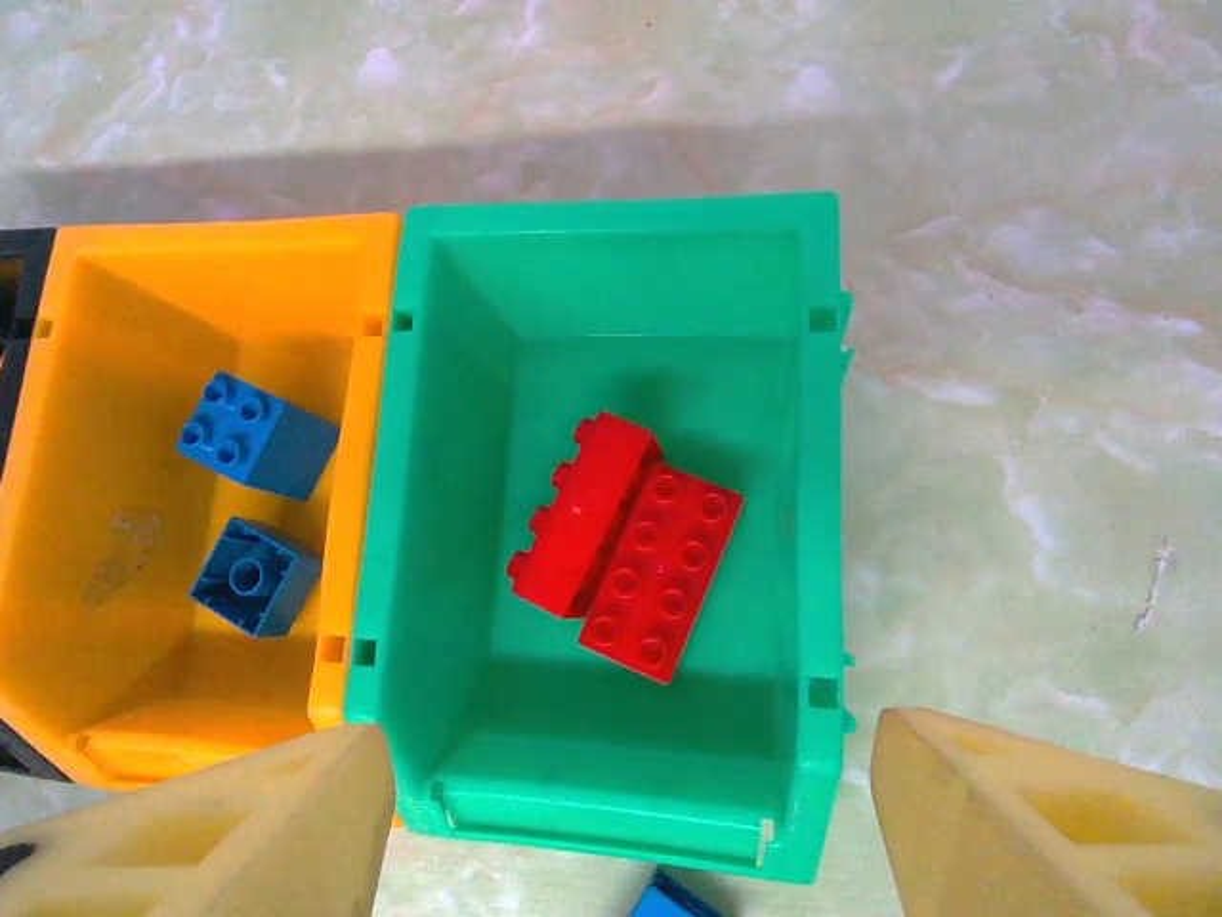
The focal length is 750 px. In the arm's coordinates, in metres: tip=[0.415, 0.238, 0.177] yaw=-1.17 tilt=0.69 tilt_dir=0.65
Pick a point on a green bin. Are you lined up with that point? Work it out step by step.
Green bin: at (430, 480)
Where the gripper would land if lowered vertically: (729, 679)
Error right in the picture ~ -0.074 m
Error up in the picture ~ 0.058 m
Picture right, in the arm's axes = (cos(yaw), sin(yaw)) = (cos(-1.17), sin(-1.17)) = (0.390, -0.921)
Picture up, in the arm's axes = (-sin(yaw), cos(yaw)) = (0.921, 0.390)
Move = error right * picture right + error up * picture up = -0.074 * (0.390, -0.921) + 0.058 * (0.921, 0.390) = (0.025, 0.091) m
Target = tip + move = (0.415, 0.238) + (0.025, 0.091) = (0.440, 0.329) m
Length of the move = sqrt(0.025**2 + 0.091**2) = 0.094 m
Lined up (within 0.02 m)? 0.094 >= 0.02, so no
